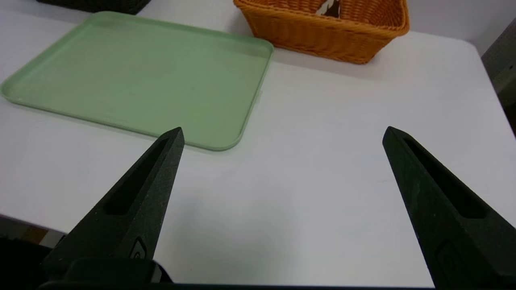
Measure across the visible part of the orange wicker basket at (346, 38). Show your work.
True span ≈ 25.9 cm
Opposite edges: (252, 31), (407, 31)
Apparent span = 407 - 252 = 155 px
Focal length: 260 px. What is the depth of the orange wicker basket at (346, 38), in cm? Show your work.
Depth = focal length * true span / apparent span = 260 * 25.9 / 155 = 43.4 cm
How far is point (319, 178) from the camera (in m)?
0.336
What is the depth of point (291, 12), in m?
0.416
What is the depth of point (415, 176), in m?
0.093
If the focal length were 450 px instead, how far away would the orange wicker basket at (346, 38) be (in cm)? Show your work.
Depth = focal length * true span / apparent span = 450 * 25.9 / 155 = 75.2 cm
